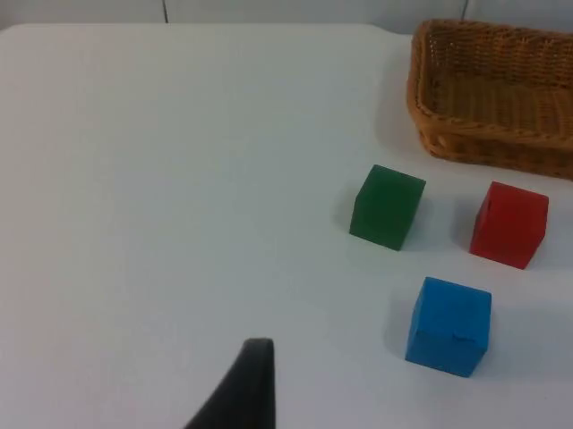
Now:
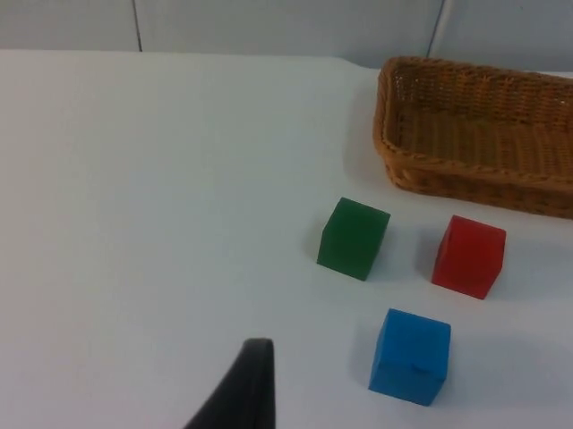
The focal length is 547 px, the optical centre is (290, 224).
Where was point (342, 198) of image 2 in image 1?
[375, 166]
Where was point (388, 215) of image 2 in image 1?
[423, 183]
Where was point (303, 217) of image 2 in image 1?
[334, 187]
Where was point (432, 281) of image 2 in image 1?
[470, 251]
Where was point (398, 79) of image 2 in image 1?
[432, 43]
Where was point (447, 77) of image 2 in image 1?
[483, 39]
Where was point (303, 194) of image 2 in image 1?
[334, 164]
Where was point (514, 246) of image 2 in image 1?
[556, 214]
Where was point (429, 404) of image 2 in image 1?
[469, 375]
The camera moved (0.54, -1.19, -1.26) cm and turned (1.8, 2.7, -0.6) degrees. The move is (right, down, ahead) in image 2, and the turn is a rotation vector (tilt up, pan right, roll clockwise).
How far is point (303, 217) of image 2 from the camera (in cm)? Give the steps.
Same point in image 1: (334, 187)
Lens distortion: small
Without the rotation = (334, 187) rotated by (-1.8, -2.7, 0.6) degrees = (308, 205)
Shift in y = 205 - 217 = -12 px
Pixels from centre = 205 - 224 = -19 px
Depth = (focal length * move down - pixels from centre * move ahead) / shift = (547 * (-1.19) - (-19) * (-1.26)) / (-12) = (-650.93 - 23.94) / (-12) = -674.87 / (-12) = 56.2 cm
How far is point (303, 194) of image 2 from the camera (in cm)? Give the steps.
Same point in image 1: (334, 164)
Lens distortion: small
Without the rotation = (334, 164) rotated by (-1.8, -2.7, 0.6) degrees = (309, 182)
Shift in y = 182 - 194 = -12 px
Pixels from centre = 182 - 224 = -42 px
Depth = (focal length * move down - pixels from centre * move ahead) / shift = (547 * (-1.19) - (-42) * (-1.26)) / (-12) = (-650.93 - 52.92) / (-12) = -703.85 / (-12) = 58.7 cm
